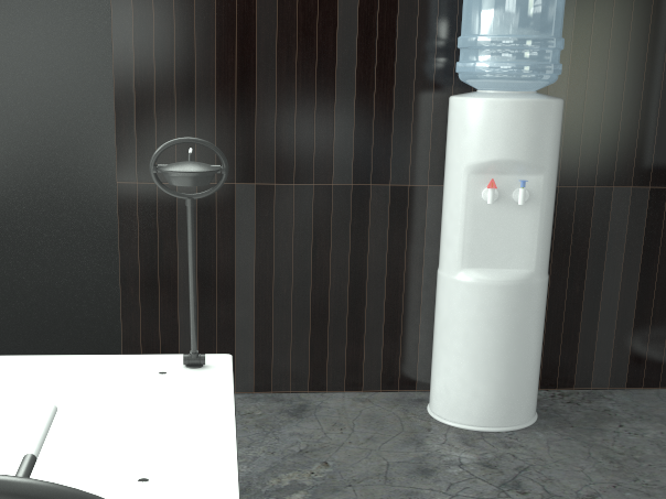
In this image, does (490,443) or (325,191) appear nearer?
(490,443)

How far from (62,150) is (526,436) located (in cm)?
208

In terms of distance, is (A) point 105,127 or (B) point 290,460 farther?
(A) point 105,127

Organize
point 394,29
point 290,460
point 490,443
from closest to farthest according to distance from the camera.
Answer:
point 290,460 → point 490,443 → point 394,29

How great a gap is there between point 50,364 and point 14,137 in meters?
1.76

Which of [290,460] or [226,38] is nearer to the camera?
[290,460]

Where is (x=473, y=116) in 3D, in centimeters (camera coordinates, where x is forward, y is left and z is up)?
(350, -50, 47)

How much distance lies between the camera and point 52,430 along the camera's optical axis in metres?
1.83

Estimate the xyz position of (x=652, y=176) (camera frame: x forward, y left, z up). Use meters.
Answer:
(4.05, -1.30, 0.30)

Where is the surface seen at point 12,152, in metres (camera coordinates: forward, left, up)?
(3.75, 1.23, 0.37)

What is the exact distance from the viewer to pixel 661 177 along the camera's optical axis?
4.05m

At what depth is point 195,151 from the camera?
3817 millimetres

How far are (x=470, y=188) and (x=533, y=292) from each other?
17.8 inches

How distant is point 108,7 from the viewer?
3.70 m

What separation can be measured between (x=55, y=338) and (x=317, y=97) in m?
1.43

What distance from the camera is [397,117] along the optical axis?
3881 millimetres

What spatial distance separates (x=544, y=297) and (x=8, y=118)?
2142 millimetres

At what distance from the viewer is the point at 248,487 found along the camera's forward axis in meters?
3.15

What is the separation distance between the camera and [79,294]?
154 inches

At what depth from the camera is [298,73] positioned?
3807 millimetres

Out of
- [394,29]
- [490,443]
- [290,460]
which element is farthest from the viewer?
[394,29]

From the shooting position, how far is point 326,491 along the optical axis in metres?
3.13

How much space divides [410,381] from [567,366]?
679mm
